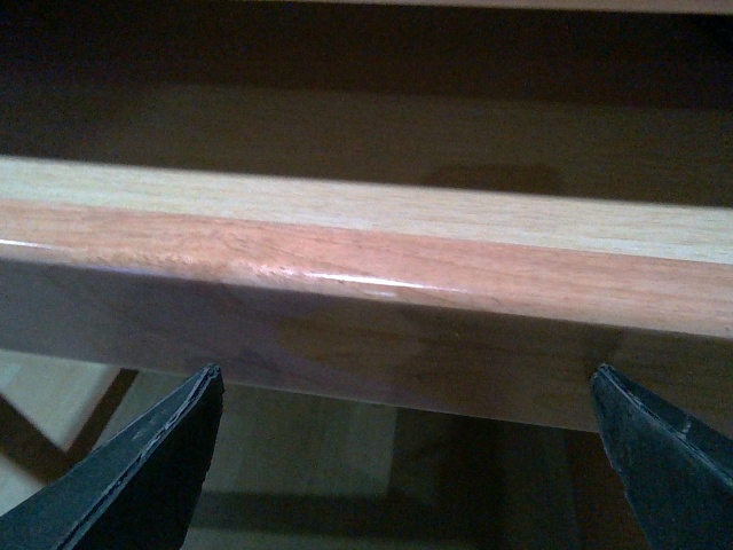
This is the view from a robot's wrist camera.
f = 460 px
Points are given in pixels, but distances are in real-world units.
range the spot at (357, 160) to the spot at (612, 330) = 0.110m
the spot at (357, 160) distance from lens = 0.172m
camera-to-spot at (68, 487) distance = 0.065m
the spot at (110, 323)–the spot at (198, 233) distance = 0.041m
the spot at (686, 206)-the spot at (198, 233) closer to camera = The spot at (198, 233)
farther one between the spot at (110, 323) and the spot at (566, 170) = The spot at (566, 170)
